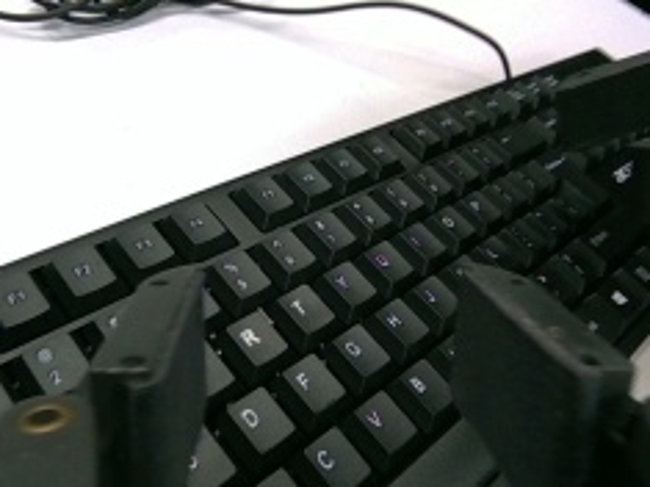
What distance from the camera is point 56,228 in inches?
7.52

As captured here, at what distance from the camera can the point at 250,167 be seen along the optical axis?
0.242 meters

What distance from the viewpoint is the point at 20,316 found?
0.464 feet

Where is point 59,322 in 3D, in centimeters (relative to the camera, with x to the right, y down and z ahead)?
(-6.8, 2.0, 14.9)

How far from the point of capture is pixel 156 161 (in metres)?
0.227

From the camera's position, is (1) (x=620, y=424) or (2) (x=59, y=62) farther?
(2) (x=59, y=62)

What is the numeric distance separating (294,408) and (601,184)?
19.8 centimetres

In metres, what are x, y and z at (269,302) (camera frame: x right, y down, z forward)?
(-0.016, 0.017, 0.175)

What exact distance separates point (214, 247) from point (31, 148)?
87 millimetres

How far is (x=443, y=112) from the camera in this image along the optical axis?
0.271 m

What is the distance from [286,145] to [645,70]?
133 mm

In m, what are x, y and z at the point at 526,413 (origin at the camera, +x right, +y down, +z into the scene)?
(0.025, 0.022, 0.077)

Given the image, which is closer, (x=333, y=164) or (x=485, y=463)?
(x=485, y=463)

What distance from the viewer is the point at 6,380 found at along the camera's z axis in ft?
0.439

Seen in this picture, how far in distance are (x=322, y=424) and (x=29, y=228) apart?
113mm

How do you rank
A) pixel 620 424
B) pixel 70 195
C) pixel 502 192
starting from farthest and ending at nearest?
pixel 502 192 > pixel 70 195 > pixel 620 424

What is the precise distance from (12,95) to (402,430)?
0.623 feet

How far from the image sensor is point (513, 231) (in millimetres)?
232

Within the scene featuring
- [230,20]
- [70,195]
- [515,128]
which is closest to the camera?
[70,195]

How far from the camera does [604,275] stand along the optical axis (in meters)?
0.239

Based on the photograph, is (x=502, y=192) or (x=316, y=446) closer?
(x=316, y=446)

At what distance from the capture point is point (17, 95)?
227mm
